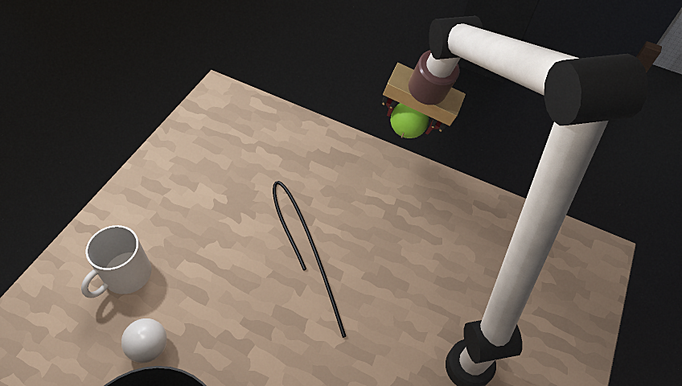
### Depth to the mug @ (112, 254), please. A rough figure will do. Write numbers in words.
Ninety-four centimetres.

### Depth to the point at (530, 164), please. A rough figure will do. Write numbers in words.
Two hundred thirty-five centimetres.

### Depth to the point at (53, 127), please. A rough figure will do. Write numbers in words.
Two hundred thirty-one centimetres.

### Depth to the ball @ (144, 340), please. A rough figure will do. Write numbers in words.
Eighty-one centimetres.

